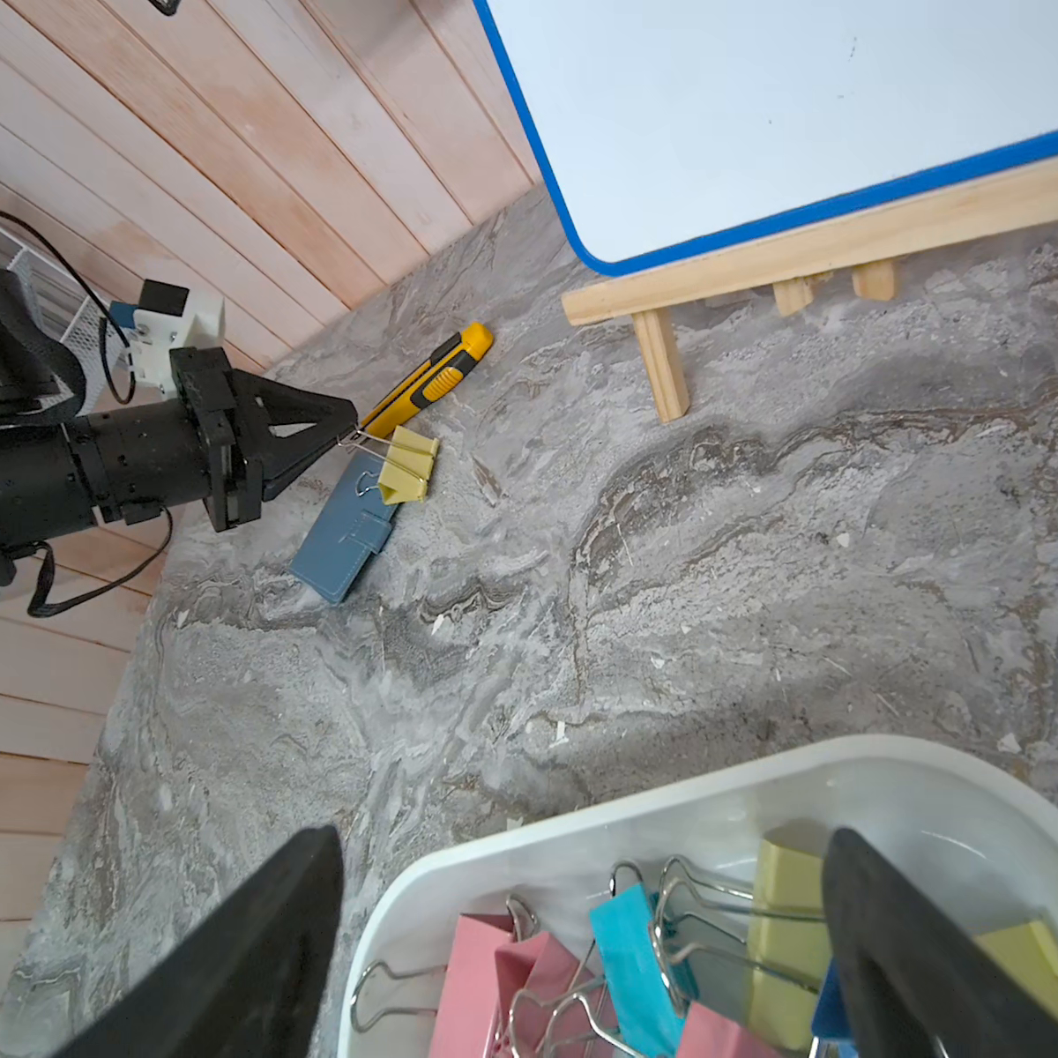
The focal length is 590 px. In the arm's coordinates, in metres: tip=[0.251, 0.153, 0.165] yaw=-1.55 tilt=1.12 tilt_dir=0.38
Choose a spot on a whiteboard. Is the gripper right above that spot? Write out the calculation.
Whiteboard: at (723, 122)
Going straight down, the gripper lands at: (848, 887)
Gap right in the image ≈ 0.037 m, ignoring height (the point only appears left of the landing spot because of the viewpoint)
Gap up in the image ≈ 0.221 m
Image right, in the arm's axes = (cos(yaw), sin(yaw)) = (cos(-1.55), sin(-1.55)) = (0.021, -1.000)
Image up, in the arm's axes = (-sin(yaw), cos(yaw)) = (1.000, 0.021)
Move = gap right * image right + gap up * image up = 0.037 * (0.021, -1.000) + 0.221 * (1.000, 0.021) = (0.222, -0.032) m
Target = tip + move = (0.251, 0.153) + (0.222, -0.032) = (0.473, 0.121) m
Length of the move = sqrt(0.222^2 + (-0.032)^2) = 0.224 m
Lined up (within 0.02 m)? 0.224 >= 0.02, so no
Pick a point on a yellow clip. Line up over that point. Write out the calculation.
Yellow clip: at (412, 453)
Going straight down, the gripper lands at: (848, 887)
Gap right in the image ≈ -0.249 m
Gap up in the image ≈ 0.263 m
Image right, in the arm's axes = (cos(yaw), sin(yaw)) = (cos(-1.55), sin(-1.55)) = (0.021, -1.000)
Image up, in the arm's axes = (-sin(yaw), cos(yaw)) = (1.000, 0.021)
Move = gap right * image right + gap up * image up = -0.249 * (0.021, -1.000) + 0.263 * (1.000, 0.021) = (0.258, 0.255) m
Target = tip + move = (0.251, 0.153) + (0.258, 0.255) = (0.509, 0.408) m
Length of the move = sqrt(0.258^2 + 0.255^2) = 0.363 m
Lined up before moving (within 0.02 m)? 0.363 >= 0.02, so no
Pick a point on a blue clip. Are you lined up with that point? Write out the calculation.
Blue clip: at (346, 538)
Going straight down, the gripper lands at: (848, 887)
Gap right in the image ≈ -0.313 m
Gap up in the image ≈ 0.217 m
Image right, in the arm's axes = (cos(yaw), sin(yaw)) = (cos(-1.55), sin(-1.55)) = (0.021, -1.000)
Image up, in the arm's axes = (-sin(yaw), cos(yaw)) = (1.000, 0.021)
Move = gap right * image right + gap up * image up = -0.313 * (0.021, -1.000) + 0.217 * (1.000, 0.021) = (0.210, 0.318) m
Target = tip + move = (0.251, 0.153) + (0.210, 0.318) = (0.461, 0.471) m
Length of the move = sqrt(0.210^2 + 0.318^2) = 0.381 m
Lined up (within 0.02 m)? 0.381 >= 0.02, so no
